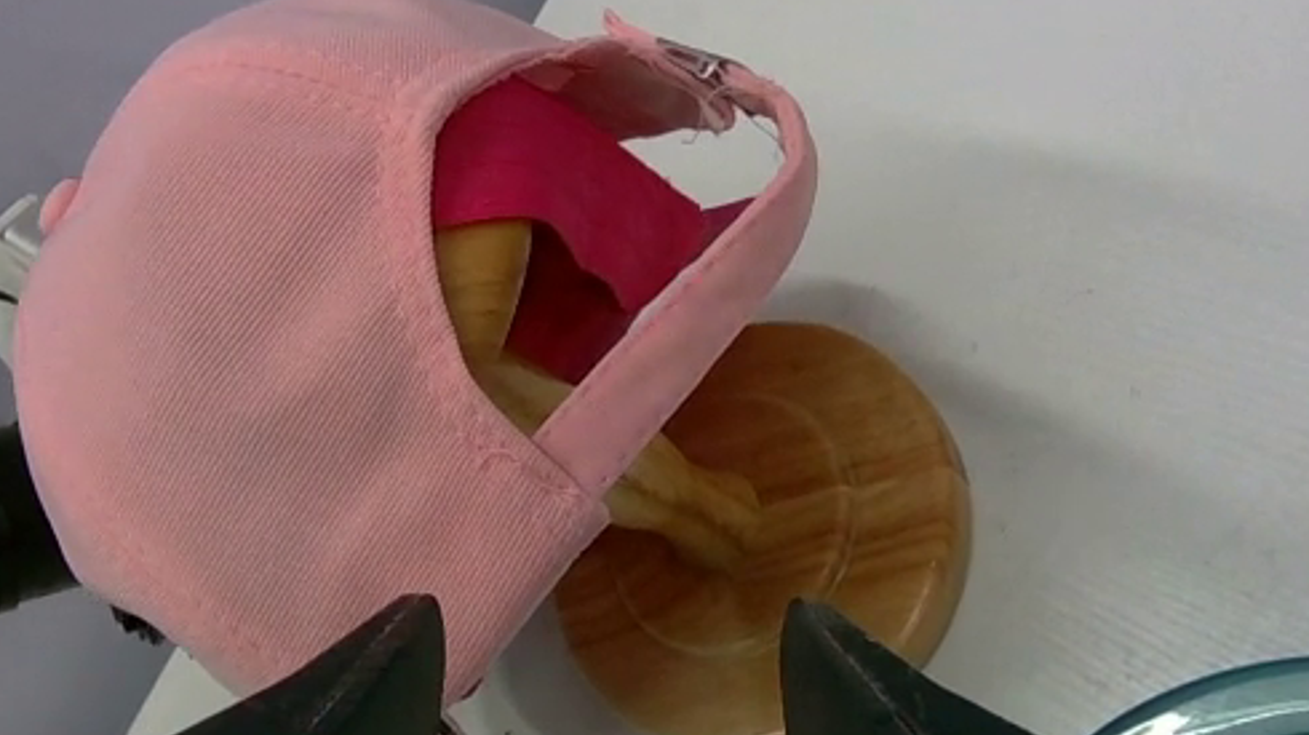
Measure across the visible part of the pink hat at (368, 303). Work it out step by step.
Real size ≈ 13.6 cm
Opposite edges: (145, 618), (556, 38)
Size in pixels = √((556 - 145)² + (618 - 38)²) = 711 px
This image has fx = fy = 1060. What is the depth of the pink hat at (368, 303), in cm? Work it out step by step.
Distance from the camera = focal length × real size / size in pixels = 1060 × 13.6 / 711 = 20.3 cm
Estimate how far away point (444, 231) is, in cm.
18.2
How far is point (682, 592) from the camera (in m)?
0.359
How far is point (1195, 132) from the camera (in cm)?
33.2
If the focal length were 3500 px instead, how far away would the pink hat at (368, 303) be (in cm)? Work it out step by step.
Distance from the camera = focal length × real size / size in pixels = 3500 × 13.6 / 711 = 66.9 cm
